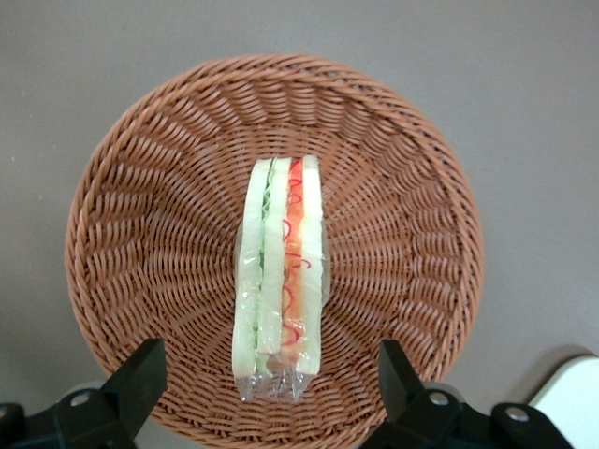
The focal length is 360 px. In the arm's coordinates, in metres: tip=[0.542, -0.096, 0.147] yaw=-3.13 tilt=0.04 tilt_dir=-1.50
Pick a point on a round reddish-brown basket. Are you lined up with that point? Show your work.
Round reddish-brown basket: pixel (156, 210)
Going straight down, the gripper lands at: (278, 322)
Error right in the picture ≈ -0.104 m
Error up in the picture ≈ 0.051 m
Picture right, in the arm's axes = (cos(yaw), sin(yaw)) = (cos(-3.13), sin(-3.13)) = (-1.000, -0.012)
Picture up, in the arm's axes = (-sin(yaw), cos(yaw)) = (0.012, -1.000)
Move = error right * picture right + error up * picture up = -0.104 * (-1.000, -0.012) + 0.051 * (0.012, -1.000) = (0.105, -0.050) m
Target = tip + move = (0.542, -0.096) + (0.105, -0.050) = (0.647, -0.146) m
Length of the move = sqrt(0.105^2 + (-0.050)^2) = 0.116 m
Lined up (within 0.02 m)? 0.116 >= 0.02, so no
